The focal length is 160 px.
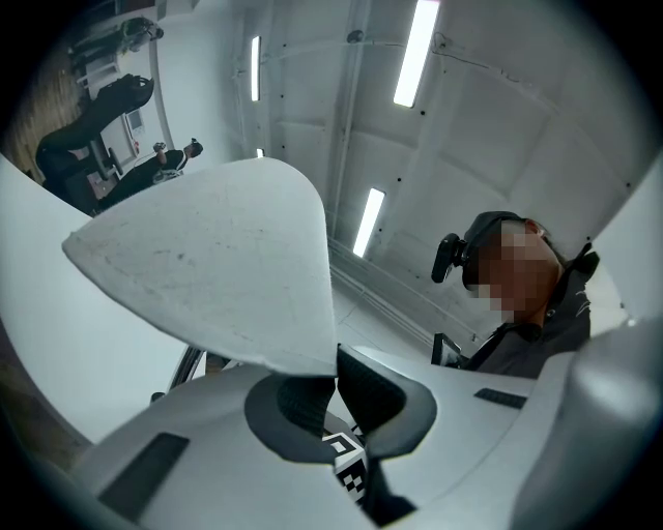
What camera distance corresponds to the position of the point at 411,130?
65.38 inches

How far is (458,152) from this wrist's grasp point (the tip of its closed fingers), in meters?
2.712

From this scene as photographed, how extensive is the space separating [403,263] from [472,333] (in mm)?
1956

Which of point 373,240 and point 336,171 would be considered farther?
point 373,240

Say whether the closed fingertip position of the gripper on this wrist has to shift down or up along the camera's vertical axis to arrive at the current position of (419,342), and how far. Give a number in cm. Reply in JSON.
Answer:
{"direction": "down", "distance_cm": 165.9}

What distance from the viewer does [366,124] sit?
1.921 m

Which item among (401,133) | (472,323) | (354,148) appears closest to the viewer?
(401,133)

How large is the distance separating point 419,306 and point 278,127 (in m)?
5.027

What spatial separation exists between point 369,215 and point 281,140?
9.016ft

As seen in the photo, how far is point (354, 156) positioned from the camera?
2.388m

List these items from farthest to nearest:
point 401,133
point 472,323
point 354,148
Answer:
point 472,323 > point 354,148 > point 401,133

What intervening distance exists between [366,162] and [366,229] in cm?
123.9

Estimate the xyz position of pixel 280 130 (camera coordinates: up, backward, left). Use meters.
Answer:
(2.899, -2.630, 1.157)

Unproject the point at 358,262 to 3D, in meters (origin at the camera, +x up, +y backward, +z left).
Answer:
(0.100, -3.682, -0.576)

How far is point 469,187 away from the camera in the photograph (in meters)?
1.705

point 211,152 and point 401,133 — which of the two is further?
point 211,152

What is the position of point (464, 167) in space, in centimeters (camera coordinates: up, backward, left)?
(138.3, -158.5, -180.0)

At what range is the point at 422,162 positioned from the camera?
74.14 inches

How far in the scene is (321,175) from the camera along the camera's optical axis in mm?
2861

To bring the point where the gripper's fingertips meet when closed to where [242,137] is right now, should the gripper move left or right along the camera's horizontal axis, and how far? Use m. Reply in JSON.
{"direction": "left", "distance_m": 2.283}

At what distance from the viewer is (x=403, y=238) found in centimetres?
292.7

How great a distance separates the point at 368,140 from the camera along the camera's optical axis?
2.079 metres

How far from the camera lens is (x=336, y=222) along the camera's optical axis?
3581mm

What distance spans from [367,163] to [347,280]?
2224 millimetres

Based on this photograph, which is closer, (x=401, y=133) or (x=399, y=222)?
(x=401, y=133)

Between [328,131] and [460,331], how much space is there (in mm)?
4719

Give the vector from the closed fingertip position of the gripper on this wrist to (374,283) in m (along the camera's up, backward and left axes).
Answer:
(-0.355, -3.685, -0.976)
